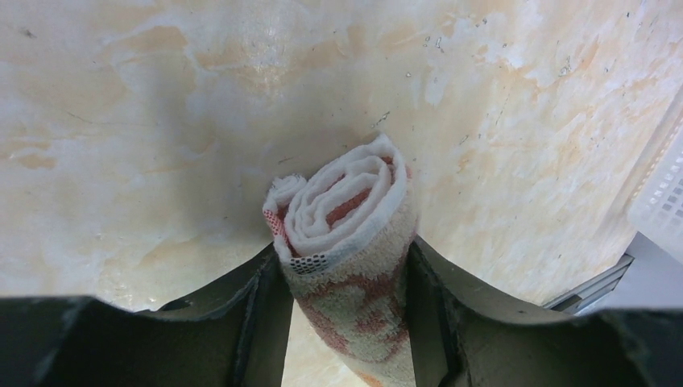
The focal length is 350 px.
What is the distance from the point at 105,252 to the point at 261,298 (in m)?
0.062

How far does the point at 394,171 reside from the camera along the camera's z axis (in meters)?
0.127

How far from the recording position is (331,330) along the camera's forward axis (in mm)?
130

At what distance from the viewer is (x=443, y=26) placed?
14.4 cm

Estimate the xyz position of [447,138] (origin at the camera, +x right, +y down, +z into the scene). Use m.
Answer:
(0.052, -0.028, 0.179)

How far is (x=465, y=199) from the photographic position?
0.216m

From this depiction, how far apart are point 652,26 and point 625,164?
15.8 cm

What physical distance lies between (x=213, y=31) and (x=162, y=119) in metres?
0.030

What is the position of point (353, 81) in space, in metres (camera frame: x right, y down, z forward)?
(0.002, -0.043, 0.132)

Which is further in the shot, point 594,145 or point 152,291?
point 594,145

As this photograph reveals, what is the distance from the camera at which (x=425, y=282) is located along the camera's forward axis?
0.099 meters

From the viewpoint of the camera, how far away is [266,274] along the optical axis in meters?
0.096

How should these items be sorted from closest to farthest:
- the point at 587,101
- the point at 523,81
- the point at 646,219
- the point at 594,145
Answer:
the point at 523,81 < the point at 587,101 < the point at 594,145 < the point at 646,219

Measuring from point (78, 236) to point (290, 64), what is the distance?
3.34 inches

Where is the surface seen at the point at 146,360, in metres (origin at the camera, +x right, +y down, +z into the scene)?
(-0.025, 0.021, 0.044)

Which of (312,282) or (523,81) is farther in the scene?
(523,81)

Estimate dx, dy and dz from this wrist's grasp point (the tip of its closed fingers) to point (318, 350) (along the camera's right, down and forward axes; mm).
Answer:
(-17, 73, 55)

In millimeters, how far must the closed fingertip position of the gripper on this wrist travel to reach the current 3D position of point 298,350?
86

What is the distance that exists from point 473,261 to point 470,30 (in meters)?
0.172

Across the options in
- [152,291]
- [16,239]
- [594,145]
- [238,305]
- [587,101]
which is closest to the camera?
[238,305]

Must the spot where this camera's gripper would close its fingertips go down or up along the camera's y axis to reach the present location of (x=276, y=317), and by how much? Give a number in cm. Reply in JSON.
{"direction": "down", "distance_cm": 1.8}

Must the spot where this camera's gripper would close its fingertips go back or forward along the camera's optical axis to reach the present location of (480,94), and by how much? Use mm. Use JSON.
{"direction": "forward", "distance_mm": 28}

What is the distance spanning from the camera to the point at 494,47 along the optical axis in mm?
167

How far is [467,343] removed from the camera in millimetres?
66

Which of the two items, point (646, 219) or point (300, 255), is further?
point (646, 219)

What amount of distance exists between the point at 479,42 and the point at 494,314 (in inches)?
5.38

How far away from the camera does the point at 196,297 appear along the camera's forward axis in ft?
0.259
